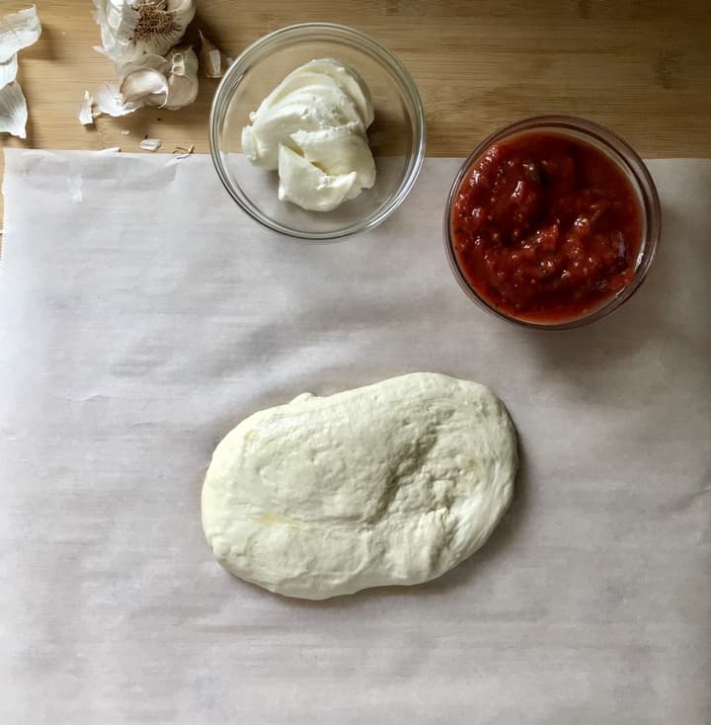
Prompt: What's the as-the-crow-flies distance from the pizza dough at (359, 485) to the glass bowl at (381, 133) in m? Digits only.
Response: 0.181

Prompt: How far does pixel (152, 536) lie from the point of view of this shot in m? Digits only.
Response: 0.561

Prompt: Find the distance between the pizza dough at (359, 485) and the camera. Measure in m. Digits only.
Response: 0.548

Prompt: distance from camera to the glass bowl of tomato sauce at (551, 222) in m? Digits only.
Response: 0.521

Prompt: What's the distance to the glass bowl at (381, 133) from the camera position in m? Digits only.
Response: 0.560

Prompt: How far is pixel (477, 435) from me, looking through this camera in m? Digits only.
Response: 0.554

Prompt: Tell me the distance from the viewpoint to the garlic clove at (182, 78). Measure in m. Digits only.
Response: 0.551

